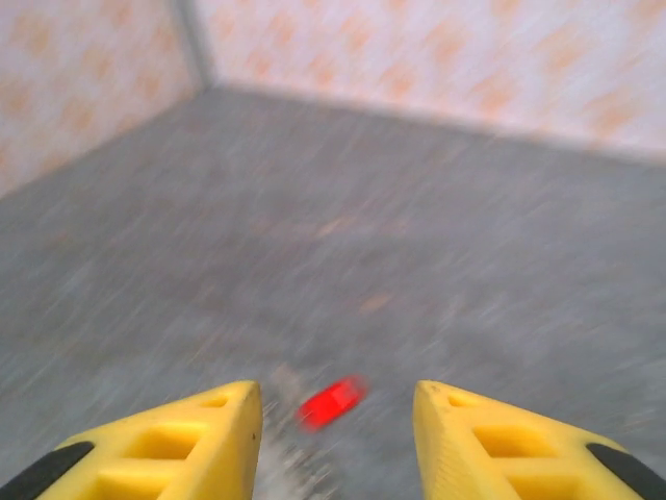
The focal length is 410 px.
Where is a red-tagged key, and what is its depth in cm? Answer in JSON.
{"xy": [340, 396], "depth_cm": 28.9}
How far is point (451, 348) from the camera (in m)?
0.311
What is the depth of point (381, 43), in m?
0.594
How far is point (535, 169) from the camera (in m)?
0.468
